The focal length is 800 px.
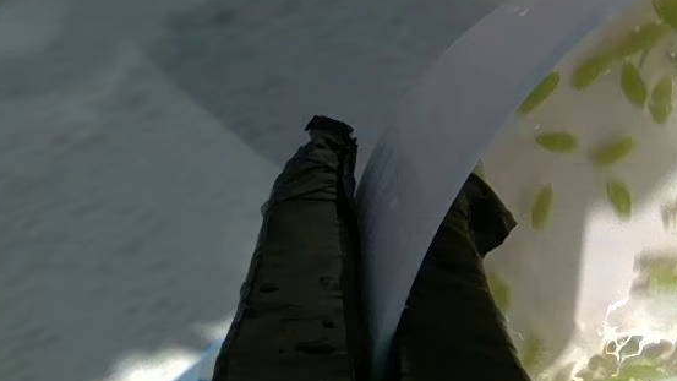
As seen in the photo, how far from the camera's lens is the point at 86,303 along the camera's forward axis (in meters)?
0.200

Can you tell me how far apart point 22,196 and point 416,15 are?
10.6cm

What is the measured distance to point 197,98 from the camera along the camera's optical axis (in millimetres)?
190

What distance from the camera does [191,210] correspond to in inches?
7.86

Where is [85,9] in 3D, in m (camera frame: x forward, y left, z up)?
(0.174, 0.056, 0.040)

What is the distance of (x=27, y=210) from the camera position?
7.34 inches

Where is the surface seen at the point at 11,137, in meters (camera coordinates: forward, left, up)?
(0.179, 0.076, 0.012)

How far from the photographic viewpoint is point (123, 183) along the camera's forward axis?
192mm

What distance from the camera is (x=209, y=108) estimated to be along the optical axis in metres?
0.192

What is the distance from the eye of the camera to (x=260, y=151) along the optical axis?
0.656ft

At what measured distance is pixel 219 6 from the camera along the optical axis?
0.184 metres

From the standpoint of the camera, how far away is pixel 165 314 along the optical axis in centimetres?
20.9

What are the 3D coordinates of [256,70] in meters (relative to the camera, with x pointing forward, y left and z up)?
(0.192, 0.020, 0.029)
